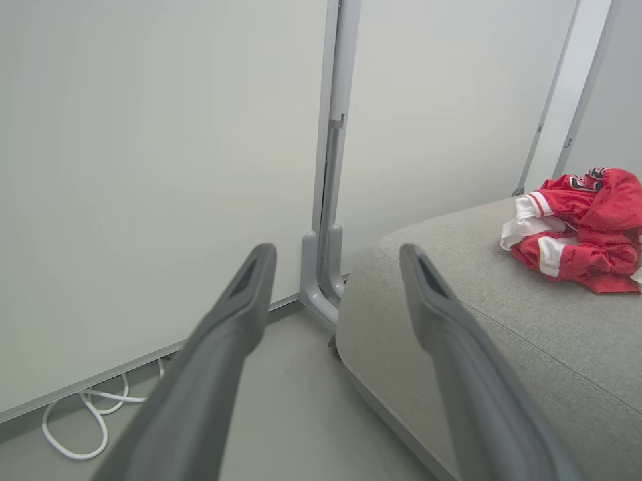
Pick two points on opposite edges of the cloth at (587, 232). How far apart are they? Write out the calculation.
Physical size ≈ 13.9 cm
Endpoints: (575, 280), (605, 169)
Apparent size = √((605 - 575)² + (280 - 169)²) = 115 px
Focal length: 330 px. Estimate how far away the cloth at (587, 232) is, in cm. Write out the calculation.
Depth = focal length · physical size / apparent size = 330 · 13.9 / 115 = 39.9 cm
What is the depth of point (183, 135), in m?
0.504
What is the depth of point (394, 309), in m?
0.462
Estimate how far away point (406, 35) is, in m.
0.722
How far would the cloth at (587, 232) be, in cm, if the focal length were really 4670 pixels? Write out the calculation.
Depth = focal length · physical size / apparent size = 4670 · 13.9 / 115 = 564.5 cm
